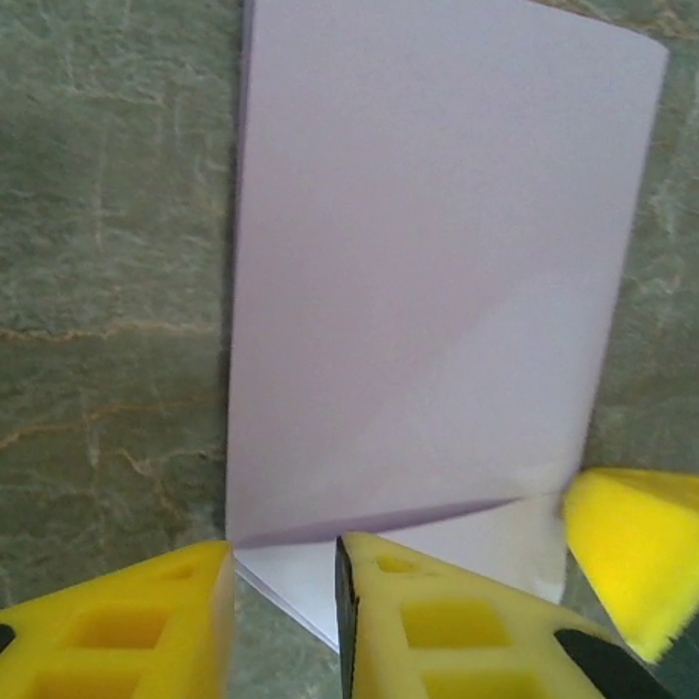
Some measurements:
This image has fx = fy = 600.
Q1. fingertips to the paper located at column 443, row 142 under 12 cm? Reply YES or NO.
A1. YES

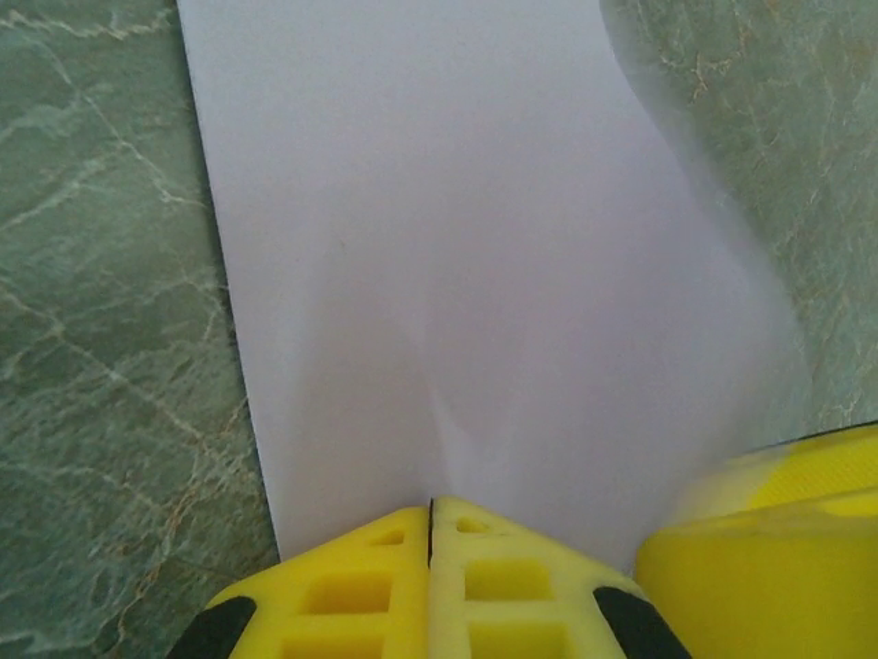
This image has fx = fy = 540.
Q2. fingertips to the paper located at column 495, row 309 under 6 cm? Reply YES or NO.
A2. YES

